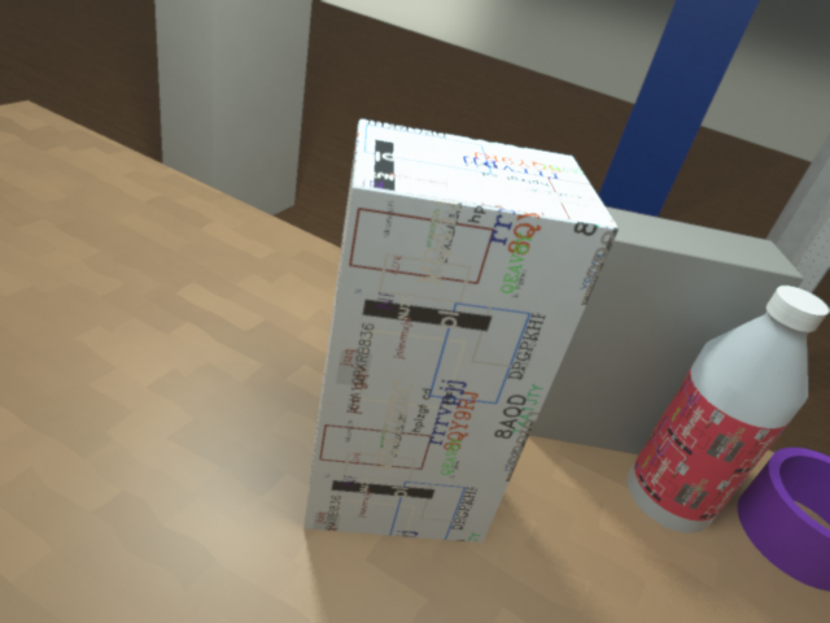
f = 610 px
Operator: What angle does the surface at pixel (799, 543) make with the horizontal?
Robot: roughly 90°
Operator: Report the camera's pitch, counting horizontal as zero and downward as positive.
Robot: roughly 35°
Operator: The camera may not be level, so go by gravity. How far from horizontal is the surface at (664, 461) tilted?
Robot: roughly 90°
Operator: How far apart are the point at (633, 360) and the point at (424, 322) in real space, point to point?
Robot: roughly 22 cm
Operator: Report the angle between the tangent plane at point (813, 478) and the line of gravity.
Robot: roughly 0°
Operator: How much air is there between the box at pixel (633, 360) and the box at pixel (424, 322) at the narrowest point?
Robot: roughly 6 cm
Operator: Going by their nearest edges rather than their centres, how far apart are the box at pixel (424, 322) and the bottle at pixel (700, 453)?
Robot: roughly 13 cm
